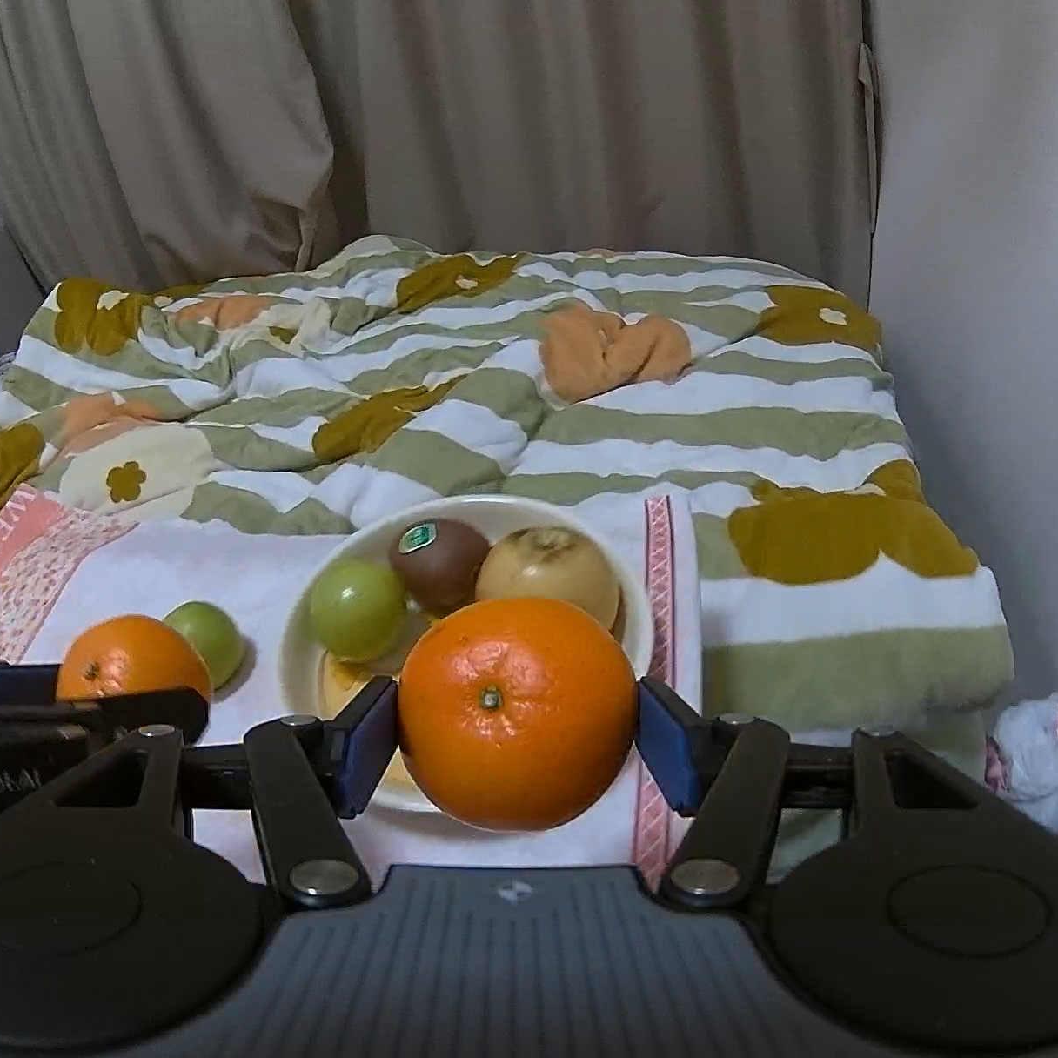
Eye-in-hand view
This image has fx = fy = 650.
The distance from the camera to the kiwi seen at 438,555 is 14.0 in.
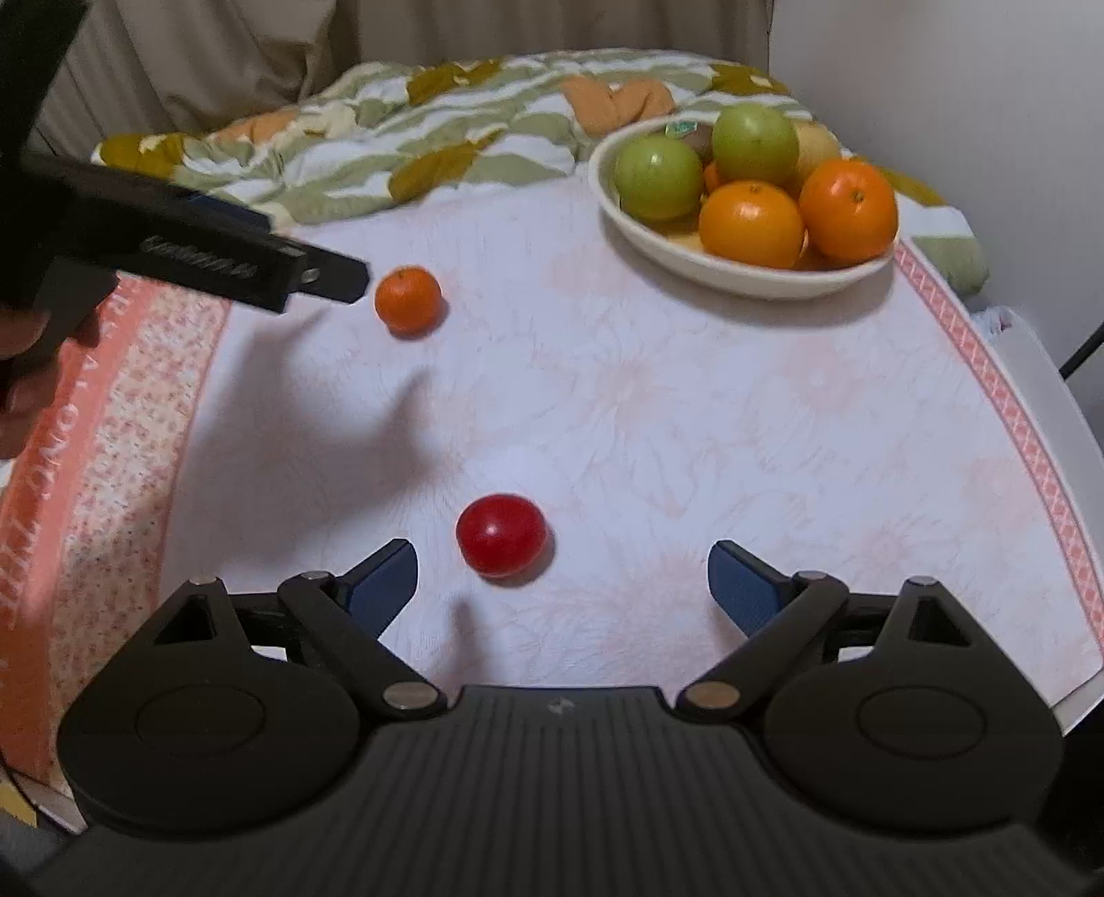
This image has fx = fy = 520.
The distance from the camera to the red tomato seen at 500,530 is 7.1 in.
